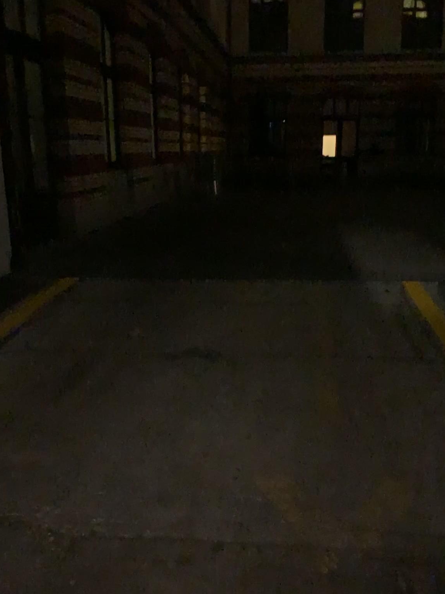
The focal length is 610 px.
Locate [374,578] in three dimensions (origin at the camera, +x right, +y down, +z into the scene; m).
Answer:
(0.52, 0.95, 2.08)

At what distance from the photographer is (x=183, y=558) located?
7.21 ft

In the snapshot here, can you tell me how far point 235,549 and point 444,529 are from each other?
0.79 metres

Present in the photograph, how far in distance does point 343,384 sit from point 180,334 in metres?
1.29

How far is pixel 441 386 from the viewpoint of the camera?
345 cm

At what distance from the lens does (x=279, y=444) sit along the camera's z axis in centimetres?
291

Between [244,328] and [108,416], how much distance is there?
1461 millimetres

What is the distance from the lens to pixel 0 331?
173 inches

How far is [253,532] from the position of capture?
232cm

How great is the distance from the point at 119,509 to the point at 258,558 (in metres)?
0.62

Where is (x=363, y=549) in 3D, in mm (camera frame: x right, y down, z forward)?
(509, 911, 2211)

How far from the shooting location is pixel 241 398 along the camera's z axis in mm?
3389

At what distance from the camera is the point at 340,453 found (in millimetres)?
2821

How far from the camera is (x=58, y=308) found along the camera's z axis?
16.1 feet

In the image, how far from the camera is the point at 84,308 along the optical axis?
4.88 m

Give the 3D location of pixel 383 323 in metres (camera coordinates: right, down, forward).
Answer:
(1.18, 0.19, 4.46)

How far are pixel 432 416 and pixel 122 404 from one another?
5.37 feet
